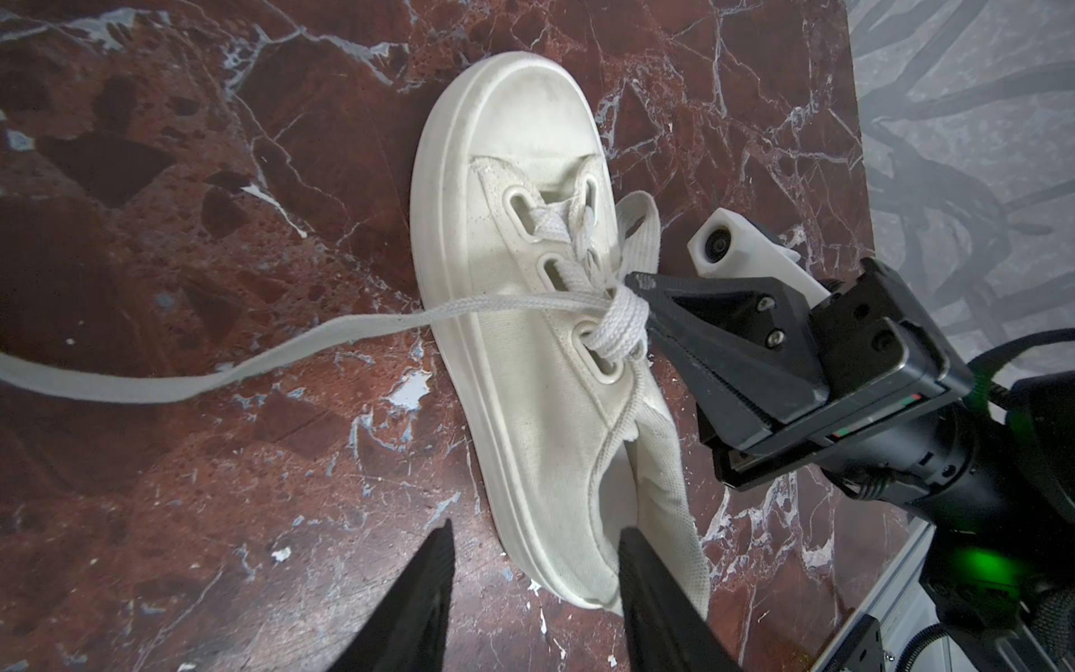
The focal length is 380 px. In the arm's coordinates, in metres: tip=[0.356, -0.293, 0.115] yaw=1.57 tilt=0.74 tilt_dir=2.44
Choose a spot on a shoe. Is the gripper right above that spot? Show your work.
Shoe: pixel (520, 225)
Going straight down, the gripper lands at: (422, 462)
Gap right in the image ≈ 0.024 m
Gap up in the image ≈ 0.098 m
Image right, in the arm's axes = (cos(yaw), sin(yaw)) = (cos(1.57), sin(1.57)) = (0.001, 1.000)
Image up, in the arm's axes = (-sin(yaw), cos(yaw)) = (-1.000, 0.001)
Move = gap right · image right + gap up · image up = 0.024 · (0.001, 1.000) + 0.098 · (-1.000, 0.001) = (-0.098, 0.024) m
Goal = tip + move = (0.356, -0.293) + (-0.098, 0.024) = (0.258, -0.269) m
Distance to move = √((-0.098)² + 0.024²) = 0.101 m
Lined up (within 0.02 m)? 0.101 ≥ 0.02, so no
